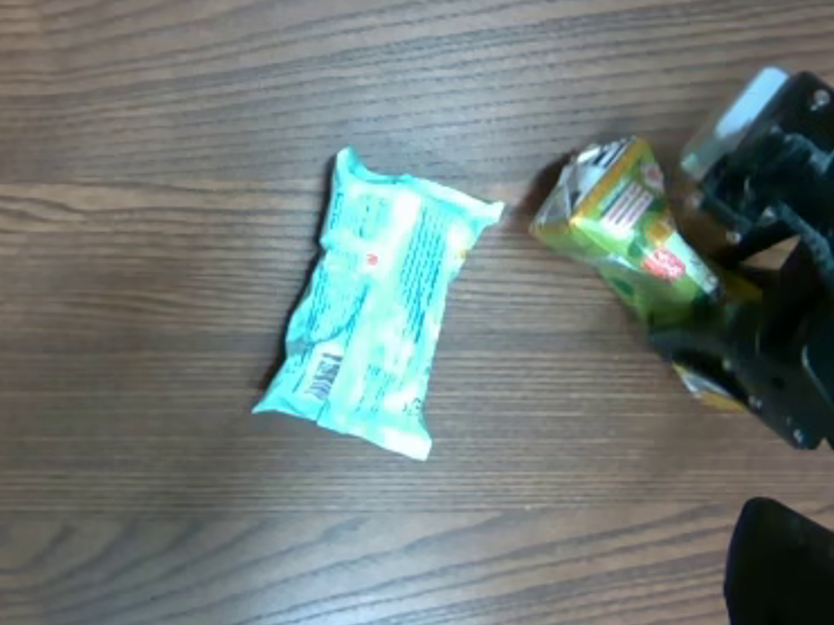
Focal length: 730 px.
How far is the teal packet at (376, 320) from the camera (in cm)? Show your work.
Actual size ≈ 12.1 cm
Opposite edges: (339, 433), (423, 181)
Apparent size = √((423 − 339)² + (433 − 181)²) = 266 px
Distance = focal length × actual size ÷ apparent size = 730 × 12.1 ÷ 266 = 33.2 cm
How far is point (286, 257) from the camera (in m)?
0.35
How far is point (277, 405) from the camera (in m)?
0.34
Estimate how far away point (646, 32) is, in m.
0.36
